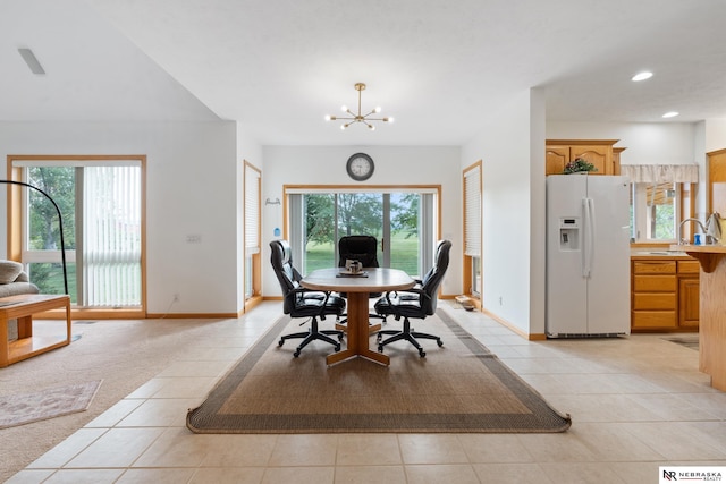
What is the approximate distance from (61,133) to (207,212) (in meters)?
2.30

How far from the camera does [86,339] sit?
12.8 feet

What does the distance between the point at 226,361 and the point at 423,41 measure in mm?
3216

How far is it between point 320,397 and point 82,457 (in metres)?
1.33

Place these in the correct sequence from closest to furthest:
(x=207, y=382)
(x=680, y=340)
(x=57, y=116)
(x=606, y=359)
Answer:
(x=207, y=382)
(x=606, y=359)
(x=680, y=340)
(x=57, y=116)

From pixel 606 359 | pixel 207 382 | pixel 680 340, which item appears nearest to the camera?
pixel 207 382

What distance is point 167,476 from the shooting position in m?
1.67

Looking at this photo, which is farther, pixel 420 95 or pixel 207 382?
pixel 420 95

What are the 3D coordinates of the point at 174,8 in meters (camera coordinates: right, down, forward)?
(-1.27, -1.57, 2.36)

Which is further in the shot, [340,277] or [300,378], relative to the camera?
[340,277]

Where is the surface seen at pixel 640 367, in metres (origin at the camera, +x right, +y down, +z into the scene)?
(2.40, 1.09, 3.03)

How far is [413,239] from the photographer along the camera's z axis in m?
6.51

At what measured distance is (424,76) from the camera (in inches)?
134

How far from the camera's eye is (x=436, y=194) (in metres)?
6.22

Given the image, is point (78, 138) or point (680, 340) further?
point (78, 138)

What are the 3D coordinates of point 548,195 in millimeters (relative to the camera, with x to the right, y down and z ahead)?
(2018, -506, 3807)

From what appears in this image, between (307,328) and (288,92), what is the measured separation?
9.00 feet

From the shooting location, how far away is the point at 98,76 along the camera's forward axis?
4207 mm

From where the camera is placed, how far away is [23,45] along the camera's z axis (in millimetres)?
3967

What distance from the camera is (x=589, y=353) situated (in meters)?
3.41

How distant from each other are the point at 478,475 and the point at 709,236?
4879mm

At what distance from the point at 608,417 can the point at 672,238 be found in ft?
13.5

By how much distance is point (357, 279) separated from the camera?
3236 millimetres
